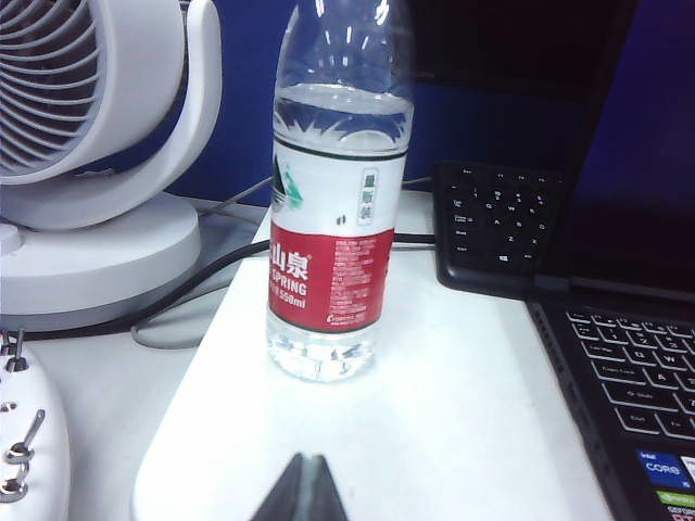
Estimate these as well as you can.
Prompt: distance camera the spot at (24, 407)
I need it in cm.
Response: It's 23.4 cm away.

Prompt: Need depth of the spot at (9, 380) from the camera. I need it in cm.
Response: 24.9 cm or so.

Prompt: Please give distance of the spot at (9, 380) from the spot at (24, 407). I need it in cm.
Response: About 2.4 cm, straight-line.

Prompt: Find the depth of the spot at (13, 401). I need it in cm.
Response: Roughly 23.7 cm from the viewpoint.

